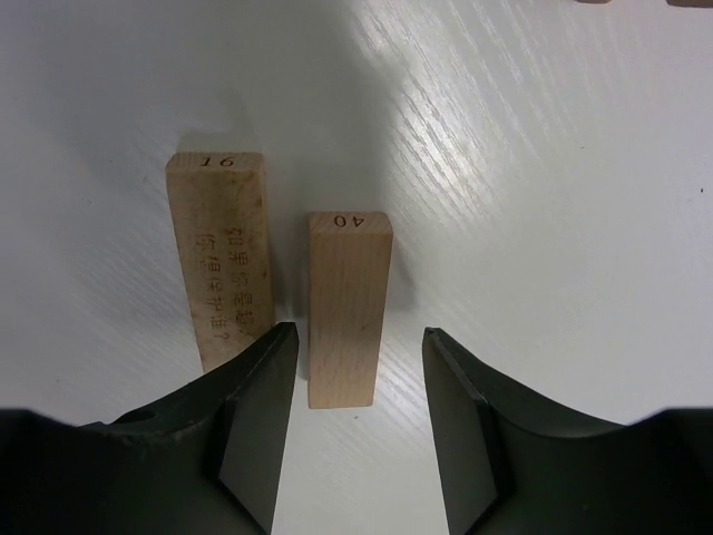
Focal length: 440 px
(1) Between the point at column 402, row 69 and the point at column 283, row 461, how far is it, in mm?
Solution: 171mm
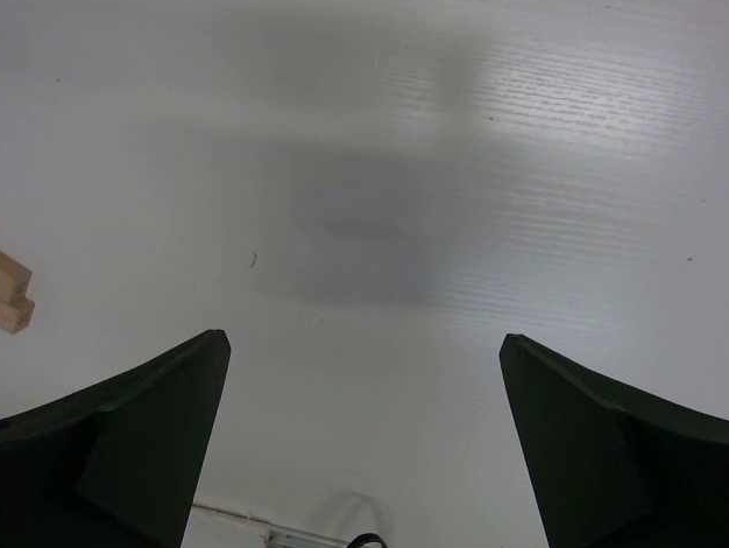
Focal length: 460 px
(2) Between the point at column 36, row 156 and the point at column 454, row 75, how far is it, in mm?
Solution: 263mm
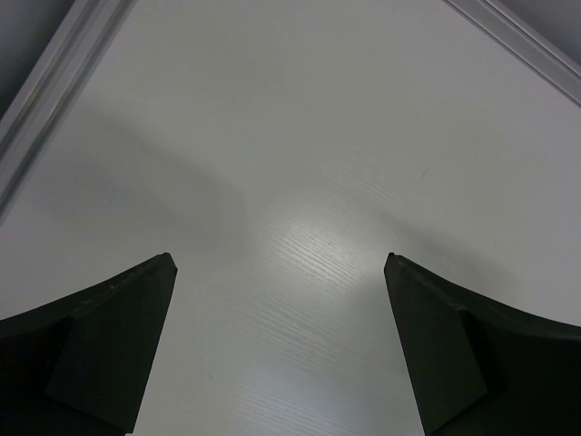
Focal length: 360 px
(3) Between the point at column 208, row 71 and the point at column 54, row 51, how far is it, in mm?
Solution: 135mm
